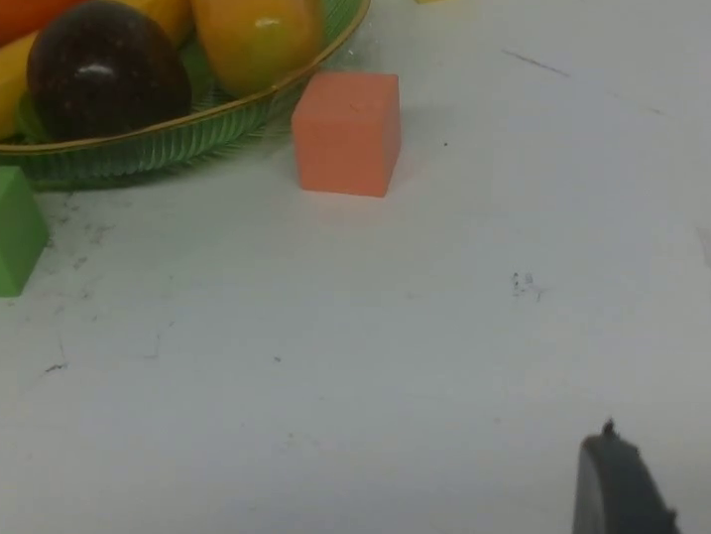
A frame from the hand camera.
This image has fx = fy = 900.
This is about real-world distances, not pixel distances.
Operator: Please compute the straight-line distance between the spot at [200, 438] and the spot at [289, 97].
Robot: 15.7 centimetres
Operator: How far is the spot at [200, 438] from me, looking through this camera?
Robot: 28.2 centimetres
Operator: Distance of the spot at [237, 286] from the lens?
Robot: 33.2 centimetres
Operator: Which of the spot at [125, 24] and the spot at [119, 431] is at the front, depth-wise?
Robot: the spot at [119, 431]
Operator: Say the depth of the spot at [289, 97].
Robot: 37.6 centimetres
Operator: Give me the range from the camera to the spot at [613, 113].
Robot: 39.3 centimetres
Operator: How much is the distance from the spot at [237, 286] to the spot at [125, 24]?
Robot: 12.4 centimetres
